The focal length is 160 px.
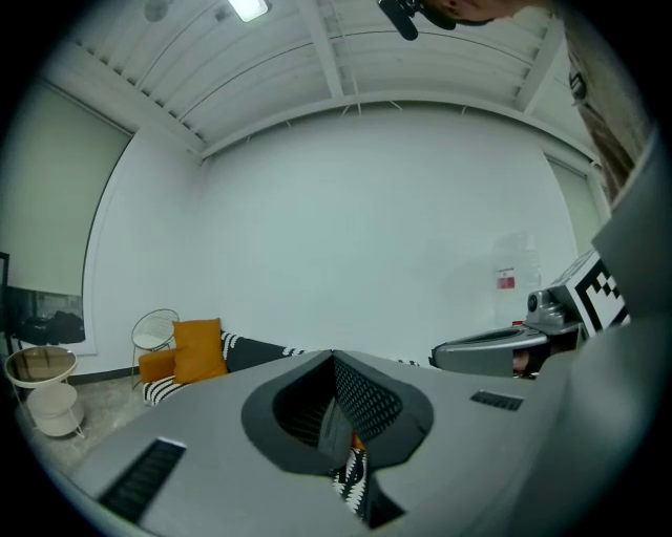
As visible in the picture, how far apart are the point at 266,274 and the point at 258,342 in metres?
0.506

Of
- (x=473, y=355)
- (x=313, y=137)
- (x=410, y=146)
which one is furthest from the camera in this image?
(x=313, y=137)

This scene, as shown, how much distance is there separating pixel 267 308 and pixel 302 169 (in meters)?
1.156

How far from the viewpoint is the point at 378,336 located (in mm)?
871

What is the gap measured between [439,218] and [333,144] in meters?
1.065

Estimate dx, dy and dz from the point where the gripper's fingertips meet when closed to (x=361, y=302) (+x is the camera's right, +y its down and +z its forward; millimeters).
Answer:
(147, 150, 817)

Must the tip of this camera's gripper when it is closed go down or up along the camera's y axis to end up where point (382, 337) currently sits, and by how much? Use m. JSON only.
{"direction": "down", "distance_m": 0.350}

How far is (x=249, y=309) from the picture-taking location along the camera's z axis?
1101mm

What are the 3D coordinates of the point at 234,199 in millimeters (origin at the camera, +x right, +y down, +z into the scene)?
(-995, -681, 1333)

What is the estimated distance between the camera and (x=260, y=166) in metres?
1.329

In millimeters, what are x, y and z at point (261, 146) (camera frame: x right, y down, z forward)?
(-816, -1359, 1399)

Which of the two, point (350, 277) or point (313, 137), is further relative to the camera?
point (313, 137)

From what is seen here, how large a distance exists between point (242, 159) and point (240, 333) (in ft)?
5.966

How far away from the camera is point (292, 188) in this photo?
118.2cm

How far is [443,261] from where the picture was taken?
33.28 inches

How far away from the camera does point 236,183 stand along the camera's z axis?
137.5 cm

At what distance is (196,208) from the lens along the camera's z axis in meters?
1.499

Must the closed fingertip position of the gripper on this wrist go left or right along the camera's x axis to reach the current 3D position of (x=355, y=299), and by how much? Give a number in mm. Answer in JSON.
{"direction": "right", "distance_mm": 111}

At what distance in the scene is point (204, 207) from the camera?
4.785 feet

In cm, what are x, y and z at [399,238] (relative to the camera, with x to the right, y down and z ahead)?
(39.5, -18.7, 93.2)

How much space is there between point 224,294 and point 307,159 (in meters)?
1.360

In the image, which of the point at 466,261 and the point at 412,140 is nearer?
the point at 466,261

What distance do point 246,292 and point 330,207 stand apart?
904 millimetres

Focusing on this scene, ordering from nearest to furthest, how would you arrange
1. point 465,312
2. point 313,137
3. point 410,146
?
1. point 465,312
2. point 410,146
3. point 313,137

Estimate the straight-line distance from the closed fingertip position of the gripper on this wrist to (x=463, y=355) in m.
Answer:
0.112

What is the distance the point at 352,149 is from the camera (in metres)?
1.115
